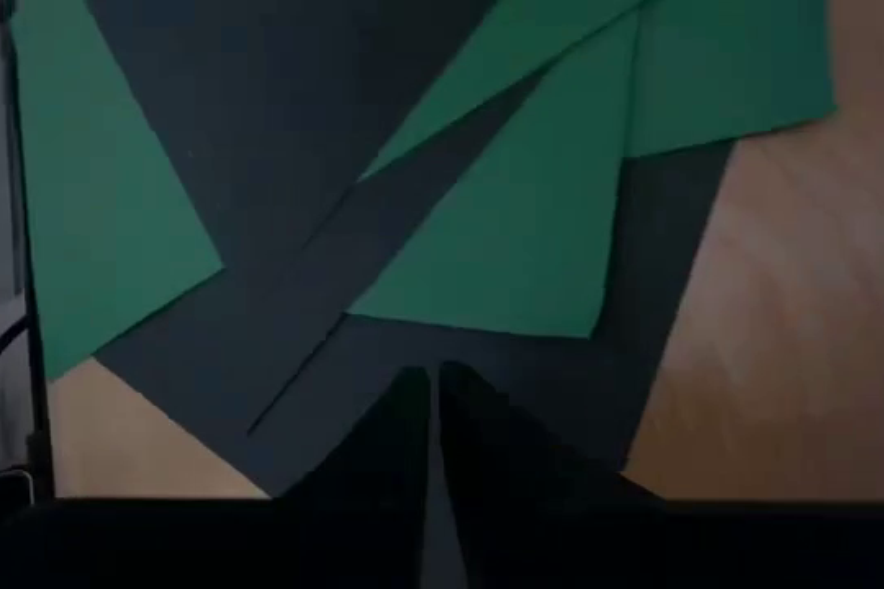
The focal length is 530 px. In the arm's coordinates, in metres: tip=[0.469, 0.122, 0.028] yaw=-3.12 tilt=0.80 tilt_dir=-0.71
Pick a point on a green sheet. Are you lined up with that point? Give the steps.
Green sheet: at (500, 267)
Spot straight below the gripper: (486, 384)
Offset right in the picture ~ 0.005 m
Offset up in the picture ~ 0.028 m
Picture right, in the arm's axes = (cos(yaw), sin(yaw)) = (cos(-3.12), sin(-3.12)) = (-1.000, -0.022)
Picture up, in the arm's axes = (-sin(yaw), cos(yaw)) = (0.022, -1.000)
Move = offset right * picture right + offset up * picture up = 0.005 * (-1.000, -0.022) + 0.028 * (0.022, -1.000) = (-0.004, -0.028) m
New position = tip + move = (0.469, 0.122) + (-0.004, -0.028) = (0.465, 0.094) m
Distance to move = sqrt((-0.004)**2 + (-0.028)**2) = 0.028 m
Lined up (within 0.02 m)? 0.028 >= 0.02, so no
